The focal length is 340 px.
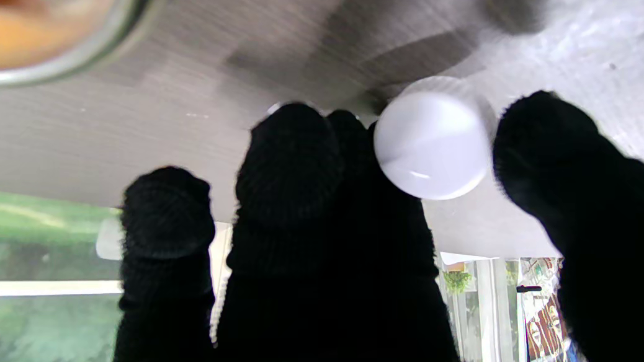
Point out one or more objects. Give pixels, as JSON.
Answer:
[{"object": "glass-rimmed vessel", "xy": [56, 34]}]

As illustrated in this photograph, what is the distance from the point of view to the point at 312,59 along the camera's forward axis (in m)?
0.084

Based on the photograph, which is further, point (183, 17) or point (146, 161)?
point (146, 161)

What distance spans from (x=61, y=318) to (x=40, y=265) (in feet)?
0.179

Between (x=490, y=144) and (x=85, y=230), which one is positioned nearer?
(x=490, y=144)

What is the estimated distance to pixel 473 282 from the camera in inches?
39.87

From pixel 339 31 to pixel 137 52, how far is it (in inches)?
2.01

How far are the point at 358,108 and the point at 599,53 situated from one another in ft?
0.199

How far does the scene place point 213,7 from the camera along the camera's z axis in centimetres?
6.7

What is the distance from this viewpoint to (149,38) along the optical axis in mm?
76

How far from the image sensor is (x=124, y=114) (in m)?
0.118

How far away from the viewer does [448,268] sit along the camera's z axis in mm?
964

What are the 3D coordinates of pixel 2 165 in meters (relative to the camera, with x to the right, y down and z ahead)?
(-0.197, -0.010, 0.197)

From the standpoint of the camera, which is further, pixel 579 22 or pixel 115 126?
pixel 115 126

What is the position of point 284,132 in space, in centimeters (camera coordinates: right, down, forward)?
(-0.7, -0.9, 6.0)

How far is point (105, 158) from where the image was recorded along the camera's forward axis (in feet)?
0.568

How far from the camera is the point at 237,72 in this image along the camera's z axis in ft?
0.295

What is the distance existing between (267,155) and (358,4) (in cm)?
3.6
